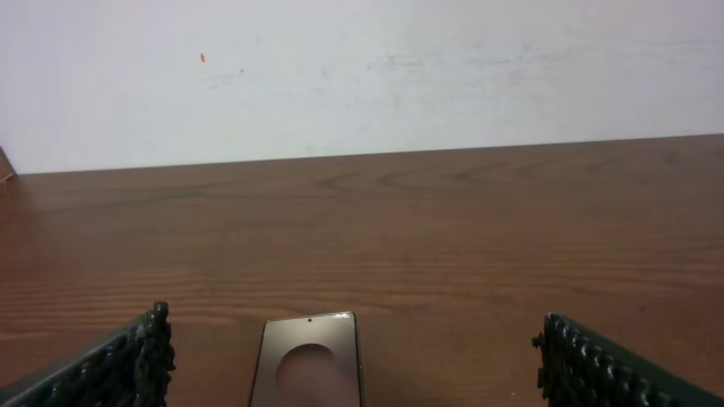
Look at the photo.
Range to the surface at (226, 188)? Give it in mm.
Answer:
531 mm
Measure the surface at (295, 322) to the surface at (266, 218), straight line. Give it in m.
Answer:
0.179 m
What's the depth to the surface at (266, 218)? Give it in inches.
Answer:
18.0 in
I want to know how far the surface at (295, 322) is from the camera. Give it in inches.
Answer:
12.3 in
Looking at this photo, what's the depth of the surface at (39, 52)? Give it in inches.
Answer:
20.4 in
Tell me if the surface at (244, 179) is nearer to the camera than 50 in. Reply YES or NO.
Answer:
YES
